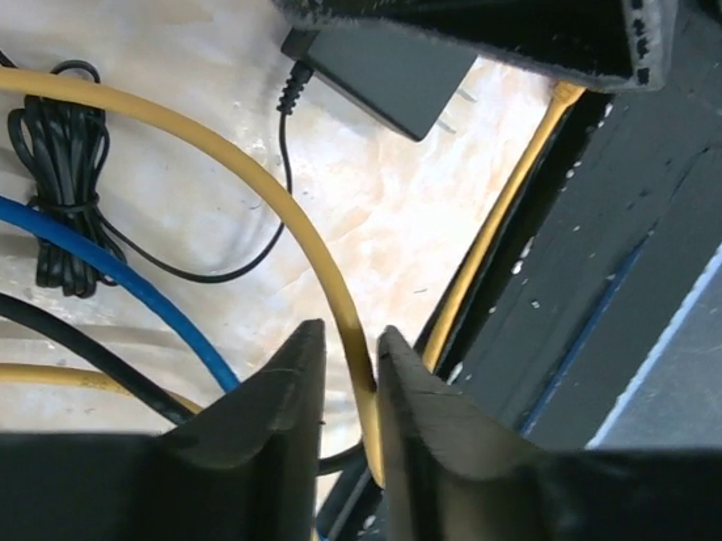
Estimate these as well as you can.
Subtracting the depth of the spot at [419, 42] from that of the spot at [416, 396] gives -7.2 cm.
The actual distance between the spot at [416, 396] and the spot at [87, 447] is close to 6.8 cm.
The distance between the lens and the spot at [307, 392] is 9.7 cm.
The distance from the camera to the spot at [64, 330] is 16.4 cm.
